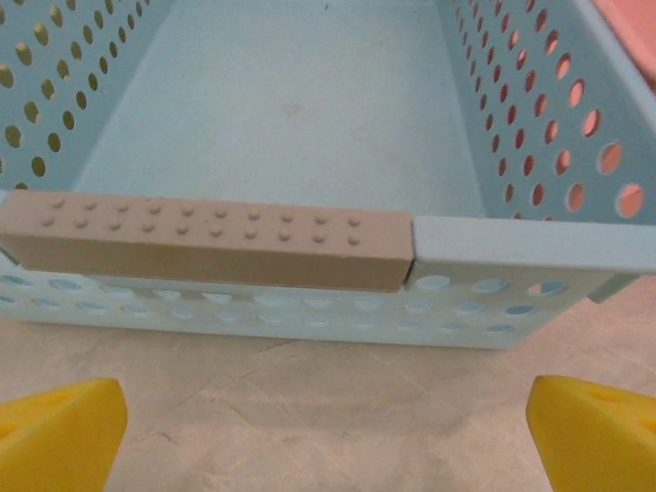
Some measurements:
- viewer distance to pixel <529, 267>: 81 mm
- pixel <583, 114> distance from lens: 122 mm
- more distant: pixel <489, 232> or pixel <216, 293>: pixel <216, 293>
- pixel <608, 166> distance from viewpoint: 113 mm
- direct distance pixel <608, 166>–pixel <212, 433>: 146 mm
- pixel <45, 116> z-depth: 170 mm
